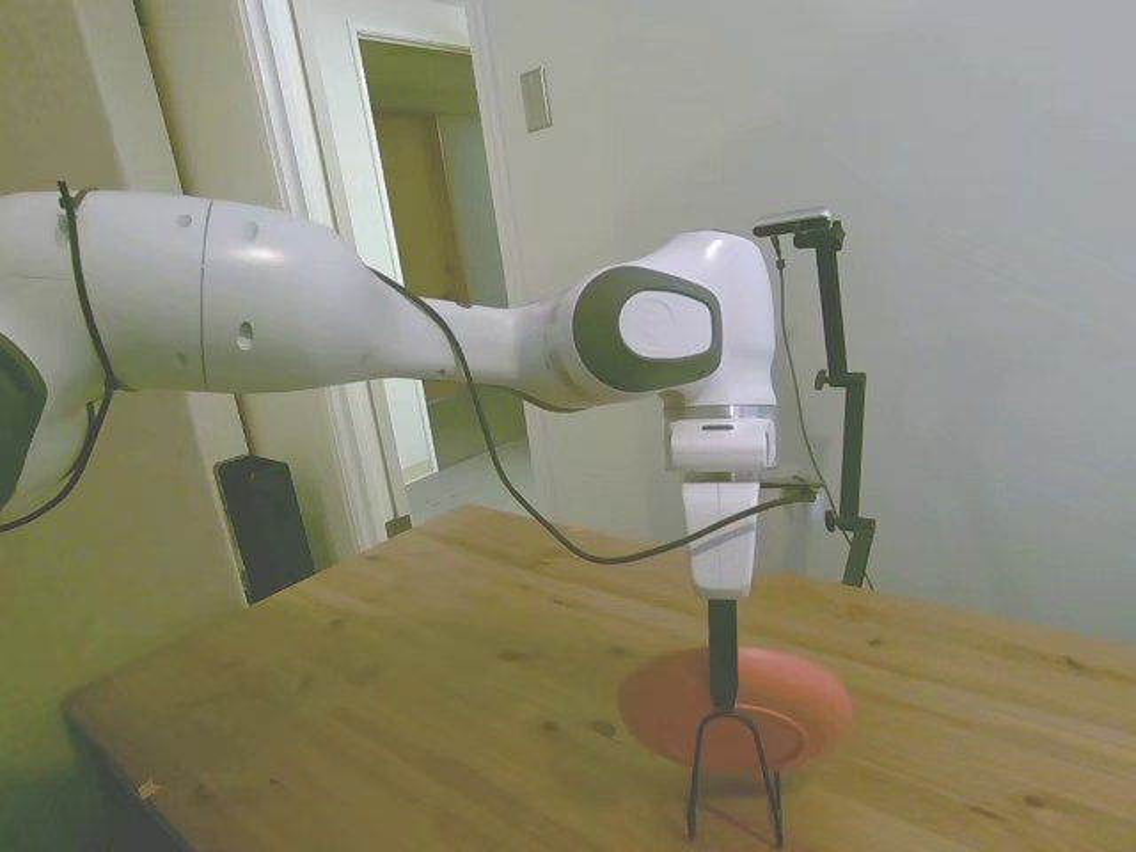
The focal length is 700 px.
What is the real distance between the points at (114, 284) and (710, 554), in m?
0.36
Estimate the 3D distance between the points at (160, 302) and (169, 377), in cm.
4.6
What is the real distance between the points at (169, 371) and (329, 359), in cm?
8.2
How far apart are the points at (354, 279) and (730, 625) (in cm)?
34.7
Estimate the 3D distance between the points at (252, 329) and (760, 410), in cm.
33.3
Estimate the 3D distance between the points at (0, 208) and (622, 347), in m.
0.34
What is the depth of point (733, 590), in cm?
43.8
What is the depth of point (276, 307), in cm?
36.7
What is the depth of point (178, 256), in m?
0.35
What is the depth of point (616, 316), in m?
0.45
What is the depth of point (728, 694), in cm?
51.2
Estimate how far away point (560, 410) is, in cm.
58.7
